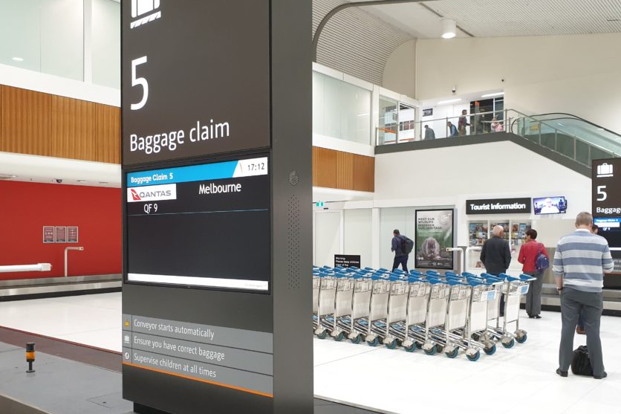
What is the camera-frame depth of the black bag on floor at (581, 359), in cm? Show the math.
Edges: (580, 345), (587, 376)
Physical size parallel to the image plane ≈ 34.6 cm
Size in the image = √((587 − 580)² + (376 − 345)²) = 32 px
Focal length ≈ 550 px
Depth = focal length × physical size ÷ size in the image = 550 × 34.6 ÷ 32 = 594.7 cm
